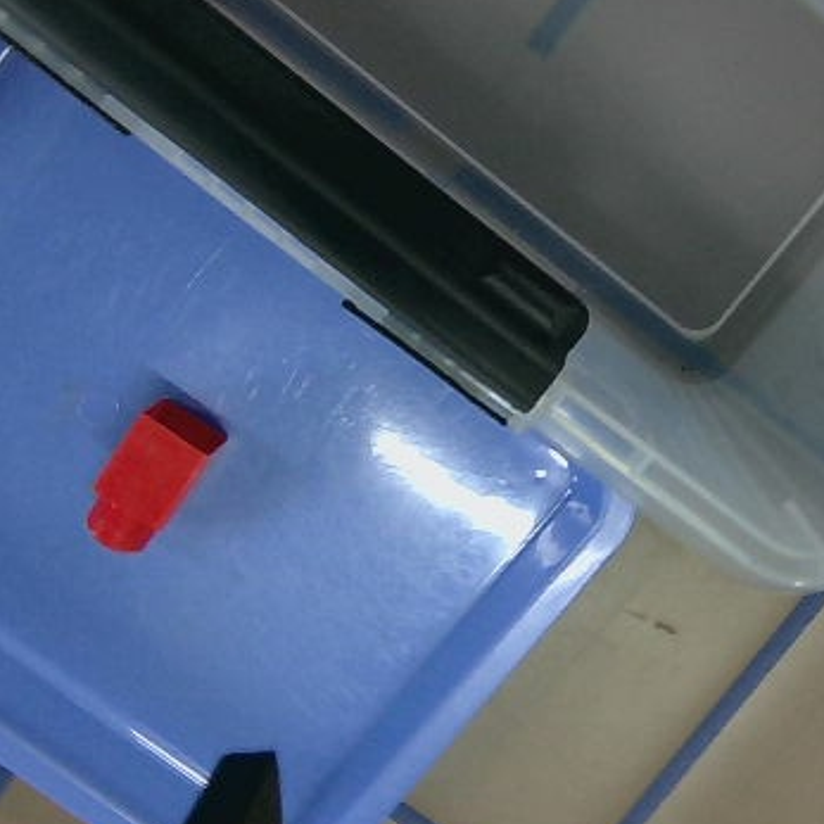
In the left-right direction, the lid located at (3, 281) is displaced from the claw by 22.7 centimeters left.
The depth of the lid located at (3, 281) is 44.3 centimeters.
